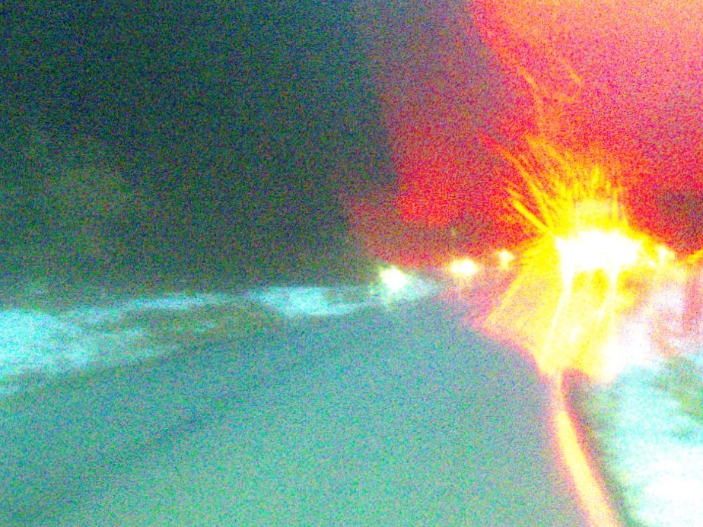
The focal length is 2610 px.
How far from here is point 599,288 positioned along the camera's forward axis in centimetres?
7374

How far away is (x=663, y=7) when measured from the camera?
78.8 feet

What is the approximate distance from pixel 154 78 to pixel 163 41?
1.14 metres

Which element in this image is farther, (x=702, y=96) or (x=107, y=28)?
(x=107, y=28)

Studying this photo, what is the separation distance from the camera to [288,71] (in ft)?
232

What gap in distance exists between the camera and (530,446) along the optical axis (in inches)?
796

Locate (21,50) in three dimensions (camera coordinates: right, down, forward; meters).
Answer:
(-9.01, -5.78, 71.17)

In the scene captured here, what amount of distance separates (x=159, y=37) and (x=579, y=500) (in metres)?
63.4

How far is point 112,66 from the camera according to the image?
252ft

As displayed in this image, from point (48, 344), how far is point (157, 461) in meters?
19.3

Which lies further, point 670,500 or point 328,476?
point 328,476

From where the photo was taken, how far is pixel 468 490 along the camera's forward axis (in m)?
16.7

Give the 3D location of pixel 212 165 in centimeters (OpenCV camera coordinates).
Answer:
(-406, -284, 7609)

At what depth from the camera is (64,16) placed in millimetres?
77026

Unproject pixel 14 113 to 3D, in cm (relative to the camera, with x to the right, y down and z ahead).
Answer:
(-845, -373, 6521)

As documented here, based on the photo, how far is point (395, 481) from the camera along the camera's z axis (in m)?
17.2

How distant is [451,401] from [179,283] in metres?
33.5

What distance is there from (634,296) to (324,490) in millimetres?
57756

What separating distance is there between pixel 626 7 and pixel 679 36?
4.34 ft

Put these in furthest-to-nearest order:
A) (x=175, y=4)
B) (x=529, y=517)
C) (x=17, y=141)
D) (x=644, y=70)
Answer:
(x=175, y=4)
(x=17, y=141)
(x=644, y=70)
(x=529, y=517)

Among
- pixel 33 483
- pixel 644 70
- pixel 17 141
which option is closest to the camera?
pixel 33 483

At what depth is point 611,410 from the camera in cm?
2482

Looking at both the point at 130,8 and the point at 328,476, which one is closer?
the point at 328,476
